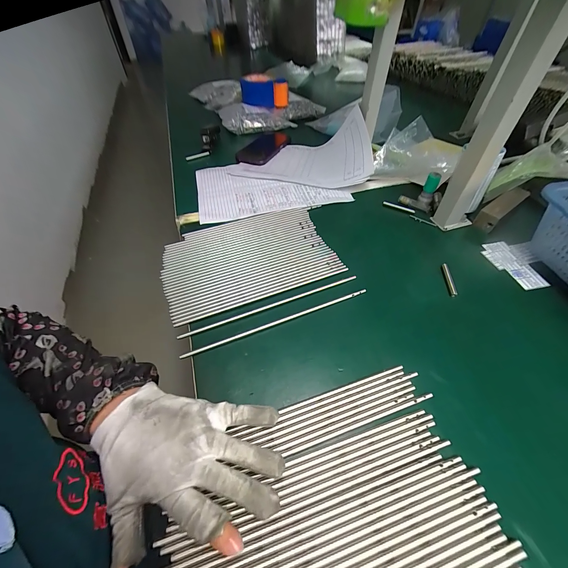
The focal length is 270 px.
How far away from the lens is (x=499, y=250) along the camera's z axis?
1.417 feet

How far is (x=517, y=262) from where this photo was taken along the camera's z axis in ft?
1.366

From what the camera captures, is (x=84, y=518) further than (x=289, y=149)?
No

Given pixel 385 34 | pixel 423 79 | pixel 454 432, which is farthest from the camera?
pixel 423 79

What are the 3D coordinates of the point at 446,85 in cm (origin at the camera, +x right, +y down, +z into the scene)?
(62.1, -75.8, 102.4)

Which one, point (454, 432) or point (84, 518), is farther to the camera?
point (454, 432)

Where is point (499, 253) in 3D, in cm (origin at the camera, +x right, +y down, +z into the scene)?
(34.4, -4.8, 42.8)

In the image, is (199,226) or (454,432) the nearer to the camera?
(454,432)

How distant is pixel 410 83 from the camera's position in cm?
121.8

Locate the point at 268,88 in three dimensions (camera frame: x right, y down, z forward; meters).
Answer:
(-0.042, -0.550, 0.754)

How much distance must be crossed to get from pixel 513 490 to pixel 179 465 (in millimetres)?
284

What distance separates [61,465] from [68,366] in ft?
0.290

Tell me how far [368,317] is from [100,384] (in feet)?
1.008

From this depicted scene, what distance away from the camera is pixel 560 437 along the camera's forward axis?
26.9 centimetres

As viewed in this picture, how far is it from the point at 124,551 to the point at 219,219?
426mm

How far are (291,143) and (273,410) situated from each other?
0.695 m

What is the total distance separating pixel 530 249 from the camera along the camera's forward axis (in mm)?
427

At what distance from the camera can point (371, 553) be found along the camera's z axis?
8.04 inches

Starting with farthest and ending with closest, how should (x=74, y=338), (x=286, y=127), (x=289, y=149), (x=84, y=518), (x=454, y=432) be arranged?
(x=286, y=127)
(x=289, y=149)
(x=74, y=338)
(x=454, y=432)
(x=84, y=518)

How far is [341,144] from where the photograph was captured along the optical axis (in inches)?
25.55

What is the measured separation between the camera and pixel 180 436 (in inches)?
8.89

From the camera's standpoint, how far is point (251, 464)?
22.7 centimetres
